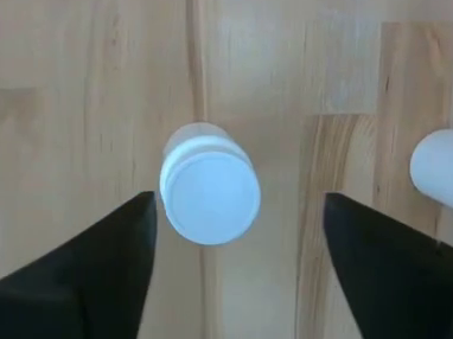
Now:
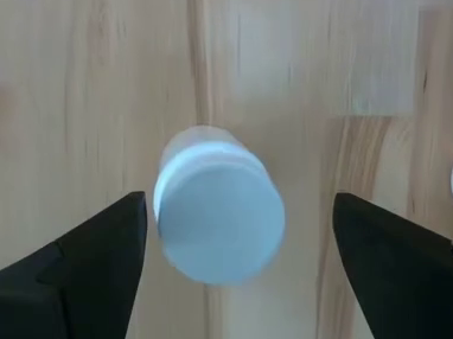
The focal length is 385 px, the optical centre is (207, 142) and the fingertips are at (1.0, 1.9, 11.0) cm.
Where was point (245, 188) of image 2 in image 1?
[232, 174]
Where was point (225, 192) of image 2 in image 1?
[217, 177]
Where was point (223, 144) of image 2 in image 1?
[216, 138]
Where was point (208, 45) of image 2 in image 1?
[203, 56]
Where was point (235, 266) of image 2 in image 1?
[223, 233]
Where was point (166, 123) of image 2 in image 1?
[168, 121]
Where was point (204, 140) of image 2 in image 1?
[200, 135]
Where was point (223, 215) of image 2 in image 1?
[214, 194]
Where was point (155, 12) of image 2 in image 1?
[160, 28]
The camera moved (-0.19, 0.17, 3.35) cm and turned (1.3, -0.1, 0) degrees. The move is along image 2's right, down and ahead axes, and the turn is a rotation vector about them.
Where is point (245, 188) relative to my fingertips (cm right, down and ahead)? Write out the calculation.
In image 1: (232, 174)
Lens distortion: small, but the parallax is too slight for a reliable depth
Depth ≈ 10.7 cm
Right of the camera = (x - centre x) * depth / focal length = (245 - 207) * 10.7 / 385 = 1.1 cm
Down from the camera = (y - centre y) * depth / focal length = (188 - 142) * 10.7 / 385 = 1.3 cm
Offset = (right, down, depth) - fingertips = (1.1, 1.3, 10.7) - (1.0, 1.9, 11.0) = (0.1, -0.6, -0.3) cm
Between the fingers? yes
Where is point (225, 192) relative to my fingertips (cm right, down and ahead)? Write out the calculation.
In image 1: (217, 177)
Lens distortion: small
Corrected for the turn = (217, 177) rotated by (-1.3, 0.1, 0) degrees = (218, 186)
Disparity in x = 218 - 225 = -7 px, too small to triangulate
Depth ≈ 10.7 cm
Right of the camera = (x - centre x) * depth / focal length = (225 - 207) * 10.7 / 385 = 0.5 cm
Down from the camera = (y - centre y) * depth / focal length = (192 - 142) * 10.7 / 385 = 1.4 cm
Offset = (right, down, depth) - fingertips = (0.5, 1.4, 10.7) - (1.0, 1.9, 11.0) = (-0.5, -0.5, -0.3) cm
Between the fingers? yes
